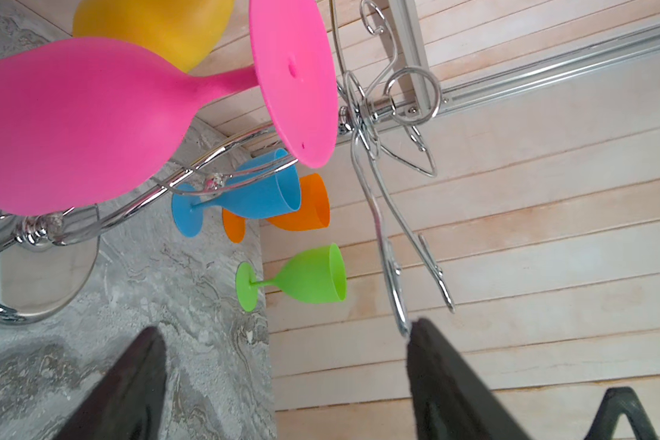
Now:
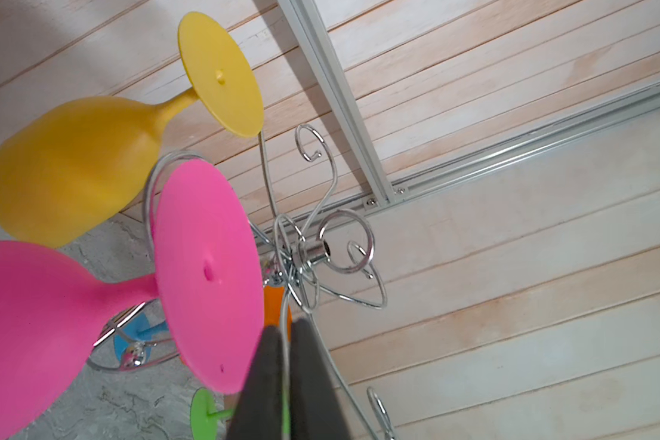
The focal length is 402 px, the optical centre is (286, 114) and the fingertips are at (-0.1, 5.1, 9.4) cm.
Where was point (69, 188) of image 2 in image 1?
[152, 34]
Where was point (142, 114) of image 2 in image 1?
out of view
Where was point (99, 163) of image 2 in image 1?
[179, 13]
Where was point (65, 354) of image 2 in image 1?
[164, 132]
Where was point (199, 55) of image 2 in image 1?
out of view
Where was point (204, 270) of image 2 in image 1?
[289, 67]
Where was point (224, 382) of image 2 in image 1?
[306, 155]
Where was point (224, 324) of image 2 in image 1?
[306, 114]
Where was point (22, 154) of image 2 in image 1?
out of view
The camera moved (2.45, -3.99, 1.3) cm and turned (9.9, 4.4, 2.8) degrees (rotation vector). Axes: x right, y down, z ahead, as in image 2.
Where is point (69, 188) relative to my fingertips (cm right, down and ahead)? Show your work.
Same point in image 1: (152, 34)
Lens distortion: small, but non-square pixels can throw off triangulation
Estimated depth ≈ 24.3 cm
Right of the camera ≈ -13.1 cm
Down from the camera ≈ 4.2 cm
From the fingertips = (right, down, depth) − fingertips = (-13.1, 4.2, 24.3) − (-0.1, 5.1, 9.4) = (-13.0, -0.9, 14.9) cm
Between the fingers? no
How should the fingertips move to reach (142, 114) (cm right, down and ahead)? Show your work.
Same point in image 1: out of view, so can't triangulate
Estimated depth ≈ 25.8 cm
Right of the camera = (x − centre x) × depth ÷ focal length = (142 − 286) × 25.8 ÷ 402 = -9.2 cm
Down from the camera = (y − centre y) × depth ÷ focal length = (114 − 114) × 25.8 ÷ 402 = 0.0 cm
From the fingertips = (right, down, depth) − fingertips = (-9.2, 0.0, 25.8) − (-0.1, 5.1, 9.4) = (-9.1, -5.1, 16.4) cm
Between the fingers? no
